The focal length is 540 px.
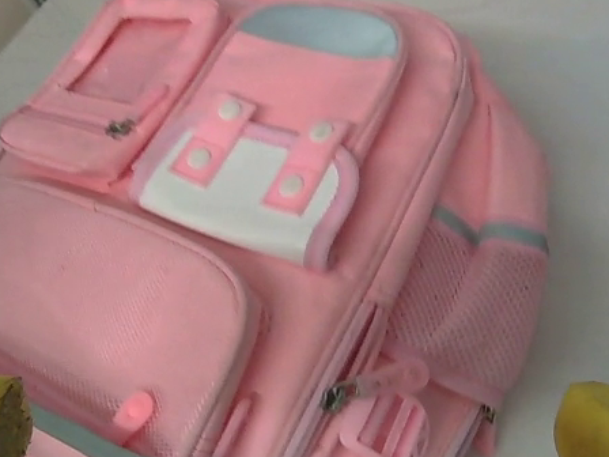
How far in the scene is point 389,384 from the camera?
22.6cm

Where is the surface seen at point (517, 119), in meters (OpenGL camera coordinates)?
(0.125, 0.064, -0.315)

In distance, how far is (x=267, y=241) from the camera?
24.7 cm

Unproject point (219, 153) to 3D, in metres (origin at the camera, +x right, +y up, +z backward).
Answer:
(-0.045, 0.040, -0.281)

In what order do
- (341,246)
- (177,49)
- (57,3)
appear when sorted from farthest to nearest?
(57,3) > (177,49) > (341,246)

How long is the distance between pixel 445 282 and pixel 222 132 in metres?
0.140

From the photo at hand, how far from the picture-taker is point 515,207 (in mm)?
280

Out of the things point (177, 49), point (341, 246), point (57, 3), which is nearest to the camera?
point (341, 246)

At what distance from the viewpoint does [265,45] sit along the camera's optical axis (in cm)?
32.0

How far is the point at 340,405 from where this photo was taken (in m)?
0.223

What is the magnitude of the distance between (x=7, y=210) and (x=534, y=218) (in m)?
0.291

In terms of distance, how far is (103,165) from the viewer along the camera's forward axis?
297 millimetres

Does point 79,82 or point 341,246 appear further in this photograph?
point 79,82

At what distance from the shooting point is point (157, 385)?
9.10 inches

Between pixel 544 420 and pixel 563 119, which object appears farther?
pixel 563 119

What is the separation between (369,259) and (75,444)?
0.483ft

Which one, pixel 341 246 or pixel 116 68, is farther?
pixel 116 68

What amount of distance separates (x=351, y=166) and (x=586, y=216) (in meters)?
0.174

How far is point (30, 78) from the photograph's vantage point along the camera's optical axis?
2.141 feet

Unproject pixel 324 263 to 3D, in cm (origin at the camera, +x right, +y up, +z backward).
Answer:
(0.9, -1.5, -24.1)

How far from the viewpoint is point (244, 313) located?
230mm

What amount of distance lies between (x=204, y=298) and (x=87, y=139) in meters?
0.137

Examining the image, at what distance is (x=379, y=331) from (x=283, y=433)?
61 millimetres
